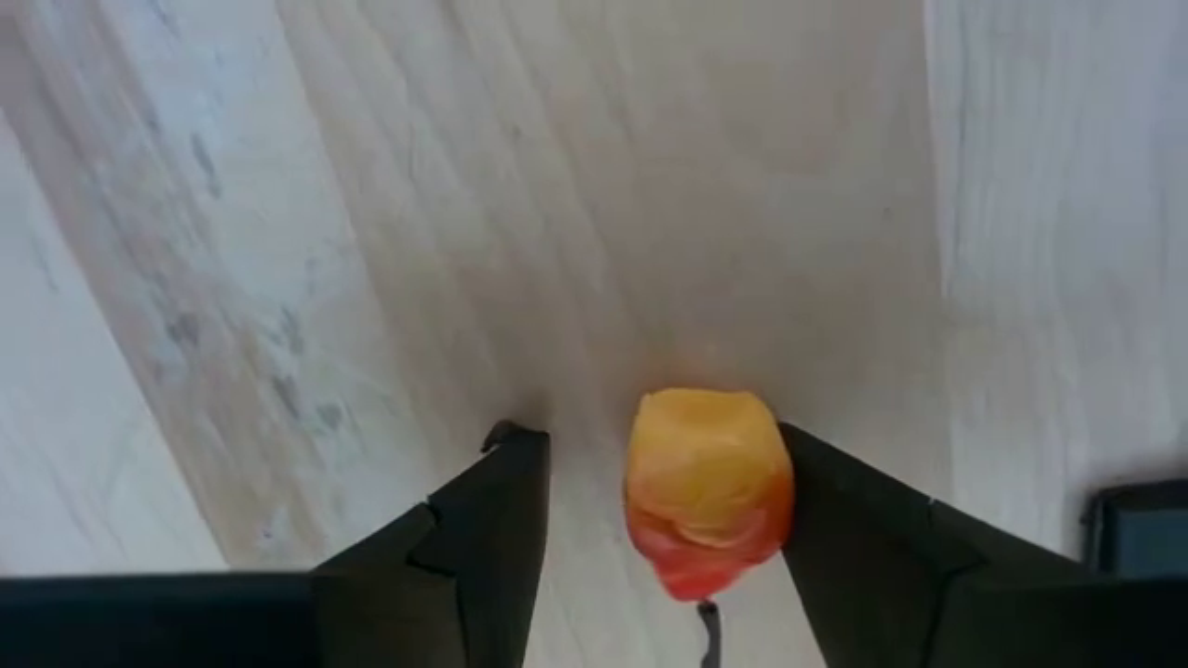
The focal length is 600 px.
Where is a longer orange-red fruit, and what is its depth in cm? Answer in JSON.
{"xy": [708, 490], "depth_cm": 8.5}
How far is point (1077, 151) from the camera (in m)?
0.09
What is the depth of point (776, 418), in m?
0.10
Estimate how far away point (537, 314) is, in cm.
10.0
